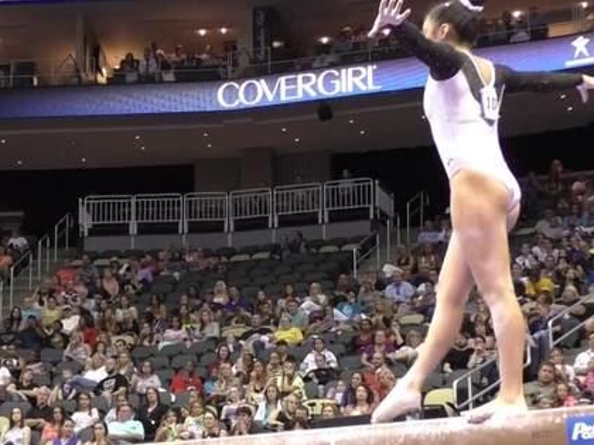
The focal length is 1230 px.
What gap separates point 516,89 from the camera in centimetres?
485

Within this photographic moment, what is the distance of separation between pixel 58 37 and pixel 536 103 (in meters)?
10.2

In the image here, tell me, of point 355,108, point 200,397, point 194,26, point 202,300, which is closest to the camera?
point 200,397

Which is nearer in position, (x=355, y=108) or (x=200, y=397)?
(x=200, y=397)

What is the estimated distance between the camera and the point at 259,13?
23.9 meters

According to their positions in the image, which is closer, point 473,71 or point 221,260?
point 473,71

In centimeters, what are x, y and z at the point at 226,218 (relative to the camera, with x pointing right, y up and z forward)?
(-127, 8, 2225)

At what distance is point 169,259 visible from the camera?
20.2 metres

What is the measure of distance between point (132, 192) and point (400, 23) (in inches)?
833

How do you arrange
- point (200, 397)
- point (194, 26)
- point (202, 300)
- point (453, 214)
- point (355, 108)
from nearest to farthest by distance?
point (453, 214) → point (200, 397) → point (202, 300) → point (355, 108) → point (194, 26)

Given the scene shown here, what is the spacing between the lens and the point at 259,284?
60.2 ft

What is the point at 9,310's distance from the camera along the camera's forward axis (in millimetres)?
19743

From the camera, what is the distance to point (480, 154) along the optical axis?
4484 millimetres

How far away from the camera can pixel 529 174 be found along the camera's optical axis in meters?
21.5

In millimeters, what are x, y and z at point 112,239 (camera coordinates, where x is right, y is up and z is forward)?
(-3332, -306, 21996)

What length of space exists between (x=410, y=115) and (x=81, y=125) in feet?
19.5

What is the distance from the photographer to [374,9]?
80.5 feet

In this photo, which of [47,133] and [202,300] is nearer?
[202,300]

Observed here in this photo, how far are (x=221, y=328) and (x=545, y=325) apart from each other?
16.8 ft

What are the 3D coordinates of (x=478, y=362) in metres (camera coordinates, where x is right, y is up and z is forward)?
(1.87, -1.44, 12.71)

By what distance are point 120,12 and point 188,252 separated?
621 cm

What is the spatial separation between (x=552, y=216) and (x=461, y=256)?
45.4 ft

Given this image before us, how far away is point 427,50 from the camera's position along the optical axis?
4389mm
